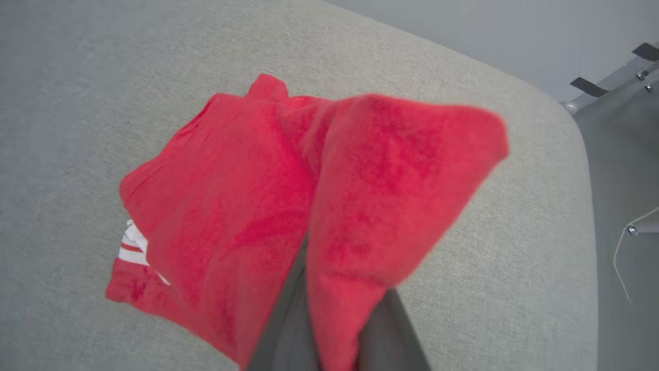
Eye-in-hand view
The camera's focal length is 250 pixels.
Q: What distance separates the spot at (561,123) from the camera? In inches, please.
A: 12.4 in
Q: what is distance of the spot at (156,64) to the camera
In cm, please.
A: 23.7 cm
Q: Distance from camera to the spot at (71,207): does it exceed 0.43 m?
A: No
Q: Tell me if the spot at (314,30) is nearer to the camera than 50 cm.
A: Yes
